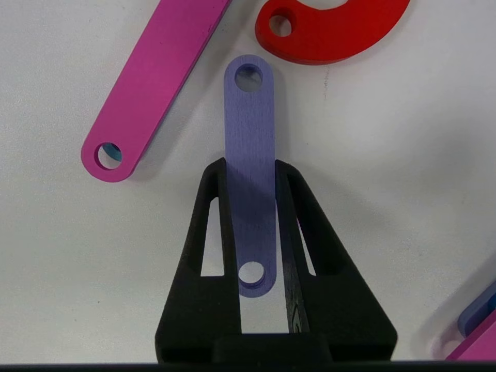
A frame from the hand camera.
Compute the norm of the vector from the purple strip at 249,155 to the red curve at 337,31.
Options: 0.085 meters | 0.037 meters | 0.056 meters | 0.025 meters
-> 0.056 meters
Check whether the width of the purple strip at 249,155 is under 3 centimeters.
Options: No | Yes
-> Yes
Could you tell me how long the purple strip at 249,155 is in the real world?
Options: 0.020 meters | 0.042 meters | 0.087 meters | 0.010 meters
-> 0.087 meters
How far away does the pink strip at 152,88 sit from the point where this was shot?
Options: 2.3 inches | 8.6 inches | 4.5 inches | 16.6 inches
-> 4.5 inches
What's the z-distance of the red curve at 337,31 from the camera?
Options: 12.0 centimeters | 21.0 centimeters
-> 12.0 centimeters
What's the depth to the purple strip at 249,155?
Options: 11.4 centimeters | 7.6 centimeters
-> 11.4 centimeters
